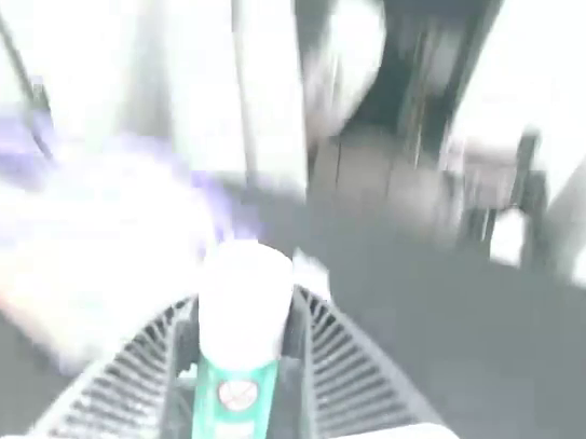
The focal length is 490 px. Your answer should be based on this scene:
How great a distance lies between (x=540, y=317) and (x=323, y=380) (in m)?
0.352

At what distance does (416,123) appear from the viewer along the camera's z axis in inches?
67.10

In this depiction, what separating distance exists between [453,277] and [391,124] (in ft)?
4.616

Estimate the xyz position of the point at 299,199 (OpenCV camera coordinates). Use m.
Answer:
(0.006, -0.019, 0.443)

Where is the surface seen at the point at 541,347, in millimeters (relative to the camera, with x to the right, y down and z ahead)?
(184, 95, 374)

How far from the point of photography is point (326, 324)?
112 mm

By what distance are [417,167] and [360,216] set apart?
133.0 centimetres

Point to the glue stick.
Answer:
(234, 396)

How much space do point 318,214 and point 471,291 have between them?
0.138 meters

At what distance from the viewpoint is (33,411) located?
0.297 meters

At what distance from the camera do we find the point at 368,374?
0.096 m

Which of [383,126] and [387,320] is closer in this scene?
[387,320]

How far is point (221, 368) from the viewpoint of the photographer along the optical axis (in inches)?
4.74

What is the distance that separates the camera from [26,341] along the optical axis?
32.6cm

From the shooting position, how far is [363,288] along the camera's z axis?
38.6 cm

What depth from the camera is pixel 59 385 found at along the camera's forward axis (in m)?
0.310

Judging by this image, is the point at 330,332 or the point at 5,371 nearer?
the point at 330,332

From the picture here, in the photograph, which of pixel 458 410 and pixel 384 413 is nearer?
pixel 384 413
